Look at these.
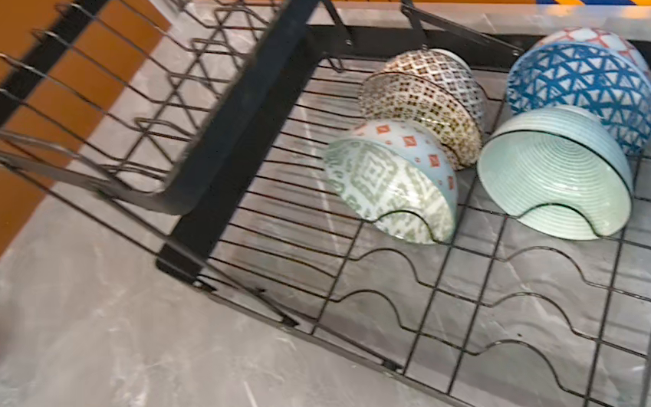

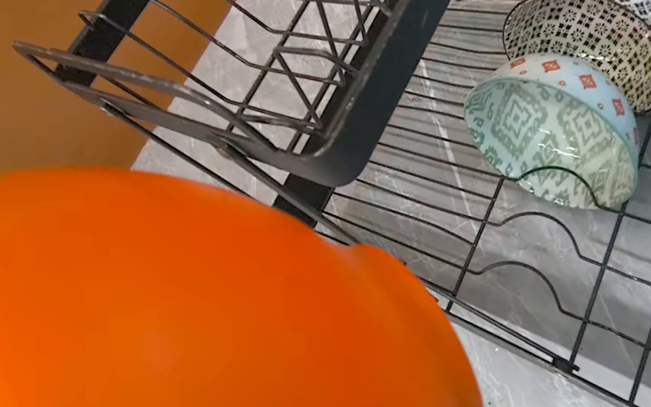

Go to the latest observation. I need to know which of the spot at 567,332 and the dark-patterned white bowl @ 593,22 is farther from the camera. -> The spot at 567,332
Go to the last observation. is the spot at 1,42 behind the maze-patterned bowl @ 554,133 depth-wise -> Yep
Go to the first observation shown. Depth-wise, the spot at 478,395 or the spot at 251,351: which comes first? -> The spot at 478,395
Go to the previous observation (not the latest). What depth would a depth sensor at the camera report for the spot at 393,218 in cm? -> 46.4 centimetres
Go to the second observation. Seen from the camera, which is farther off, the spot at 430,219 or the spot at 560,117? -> The spot at 430,219
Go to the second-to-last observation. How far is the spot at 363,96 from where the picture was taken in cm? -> 44.4 centimetres
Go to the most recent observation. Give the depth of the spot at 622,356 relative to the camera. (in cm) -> 29.6 centimetres
